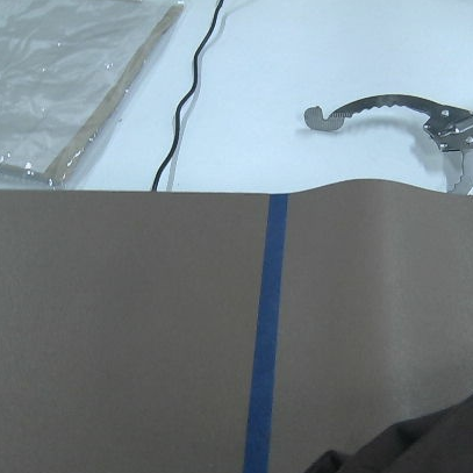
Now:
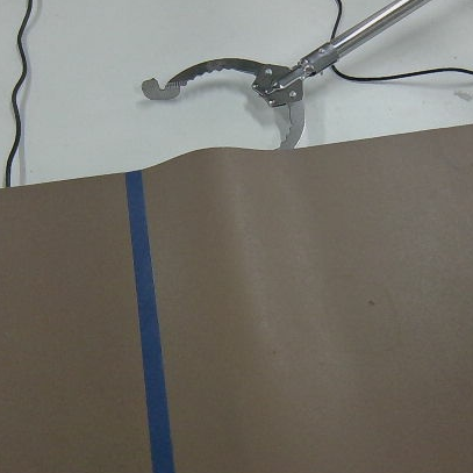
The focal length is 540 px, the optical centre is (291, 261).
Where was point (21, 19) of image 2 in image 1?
[202, 37]
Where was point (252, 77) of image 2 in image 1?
[426, 117]
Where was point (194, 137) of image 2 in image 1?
[350, 173]
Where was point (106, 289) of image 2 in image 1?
[222, 320]
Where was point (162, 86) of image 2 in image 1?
[325, 116]
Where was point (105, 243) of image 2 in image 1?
[232, 267]
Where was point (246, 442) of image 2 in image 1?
out of view
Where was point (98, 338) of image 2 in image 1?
[201, 376]
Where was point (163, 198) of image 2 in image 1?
[307, 227]
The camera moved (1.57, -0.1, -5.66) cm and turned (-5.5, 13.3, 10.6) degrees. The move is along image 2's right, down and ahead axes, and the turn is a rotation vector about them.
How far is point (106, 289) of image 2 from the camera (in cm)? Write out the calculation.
In image 1: (222, 320)
Lens distortion: small
Without the rotation = (222, 320) rotated by (5.5, -13.3, -10.6) degrees = (98, 294)
Shift in x = 98 - 106 = -8 px, too small to triangulate
Estimated depth ≈ 29.8 cm
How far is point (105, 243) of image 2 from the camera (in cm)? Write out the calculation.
In image 1: (232, 267)
Lens distortion: small
Without the rotation = (232, 267) rotated by (5.5, -13.3, -10.6) degrees = (97, 237)
Shift in x = 97 - 105 = -8 px, too small to triangulate
Estimated depth ≈ 31.2 cm
